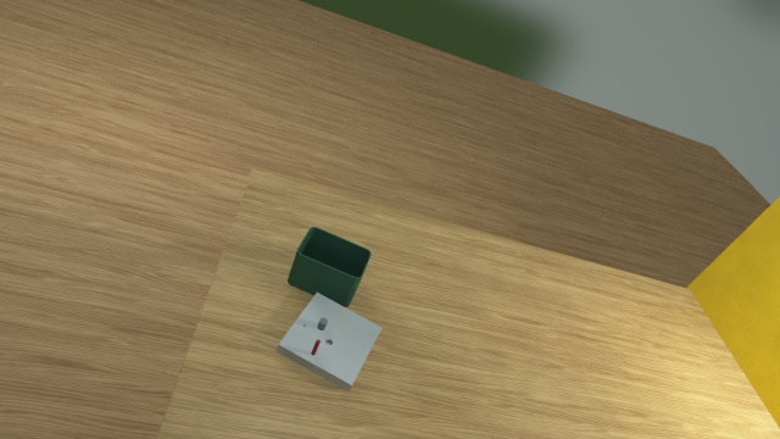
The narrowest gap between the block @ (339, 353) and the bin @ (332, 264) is 0.3 in.
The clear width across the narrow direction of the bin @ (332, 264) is 3.7 in.
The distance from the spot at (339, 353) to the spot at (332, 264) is 9.5 in.
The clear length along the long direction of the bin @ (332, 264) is 5.4 in.
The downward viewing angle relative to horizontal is 36 degrees.
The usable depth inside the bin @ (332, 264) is 3.5 in.
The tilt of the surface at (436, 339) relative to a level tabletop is 0 degrees.
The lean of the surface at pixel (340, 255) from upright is 0 degrees.
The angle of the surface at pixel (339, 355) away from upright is 90 degrees.
